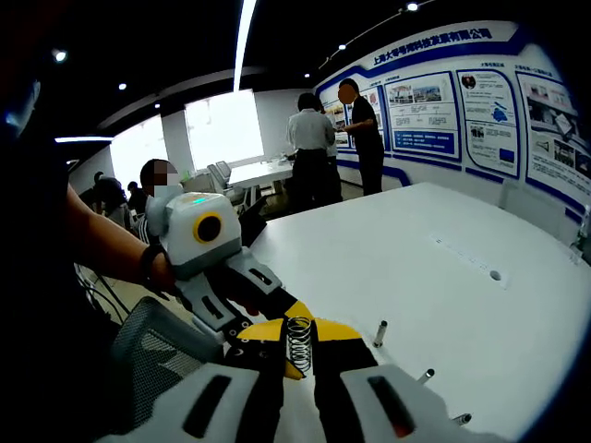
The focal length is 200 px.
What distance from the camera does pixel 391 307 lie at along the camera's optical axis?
1.021 ft

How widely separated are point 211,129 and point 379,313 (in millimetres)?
4757

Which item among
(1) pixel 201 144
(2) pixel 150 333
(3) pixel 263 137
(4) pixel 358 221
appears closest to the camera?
(2) pixel 150 333

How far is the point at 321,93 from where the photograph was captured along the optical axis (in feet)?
12.557

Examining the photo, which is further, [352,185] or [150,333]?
[352,185]

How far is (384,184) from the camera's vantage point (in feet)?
9.981

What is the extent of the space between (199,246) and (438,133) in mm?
2588

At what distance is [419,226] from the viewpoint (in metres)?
0.560

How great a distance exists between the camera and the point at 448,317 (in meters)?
0.249

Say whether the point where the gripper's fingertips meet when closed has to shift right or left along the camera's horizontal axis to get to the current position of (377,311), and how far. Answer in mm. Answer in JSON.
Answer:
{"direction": "right", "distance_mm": 138}

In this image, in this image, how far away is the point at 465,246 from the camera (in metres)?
0.406

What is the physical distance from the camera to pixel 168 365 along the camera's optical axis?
0.180 meters

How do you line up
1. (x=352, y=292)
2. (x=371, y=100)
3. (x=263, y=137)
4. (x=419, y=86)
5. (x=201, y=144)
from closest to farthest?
(x=352, y=292) < (x=419, y=86) < (x=371, y=100) < (x=201, y=144) < (x=263, y=137)

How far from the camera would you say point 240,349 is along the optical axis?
0.218 feet

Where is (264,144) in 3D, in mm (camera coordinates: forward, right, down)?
(4353, -843, -2025)

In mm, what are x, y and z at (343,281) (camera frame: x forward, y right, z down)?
(406, 97, 115)

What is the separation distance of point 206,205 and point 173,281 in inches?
4.18

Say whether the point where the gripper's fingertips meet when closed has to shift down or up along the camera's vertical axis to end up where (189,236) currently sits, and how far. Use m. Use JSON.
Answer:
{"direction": "up", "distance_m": 0.055}

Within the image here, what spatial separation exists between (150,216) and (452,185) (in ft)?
8.528

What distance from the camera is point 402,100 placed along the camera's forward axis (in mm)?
1958

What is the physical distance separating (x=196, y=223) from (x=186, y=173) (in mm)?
4611

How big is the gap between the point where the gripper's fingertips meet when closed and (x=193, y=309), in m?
0.089

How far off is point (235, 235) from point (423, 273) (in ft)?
1.322

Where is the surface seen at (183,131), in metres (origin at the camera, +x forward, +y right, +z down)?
(3.546, -2.709, -2.257)

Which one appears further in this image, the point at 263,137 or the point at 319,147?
the point at 263,137

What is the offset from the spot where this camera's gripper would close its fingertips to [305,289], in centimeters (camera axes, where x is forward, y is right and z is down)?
(27.6, 0.8, 6.9)

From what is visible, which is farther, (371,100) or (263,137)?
(263,137)
